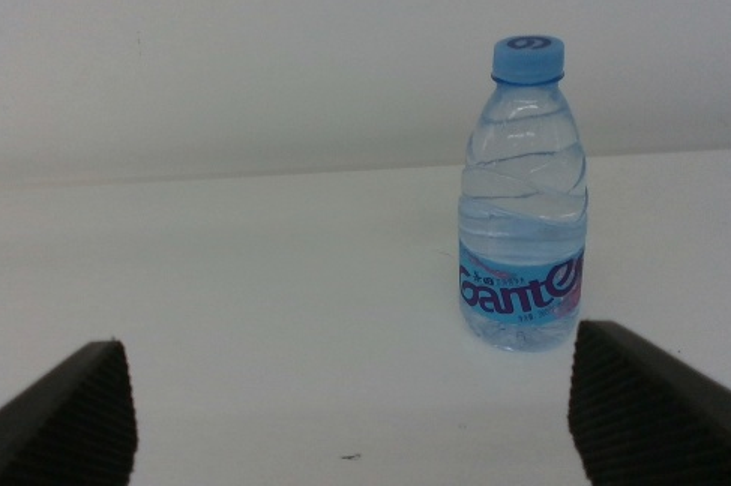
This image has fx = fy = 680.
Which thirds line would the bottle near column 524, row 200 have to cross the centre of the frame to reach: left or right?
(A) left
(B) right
(A)

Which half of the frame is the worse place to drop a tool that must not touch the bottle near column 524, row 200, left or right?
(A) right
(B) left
(A)

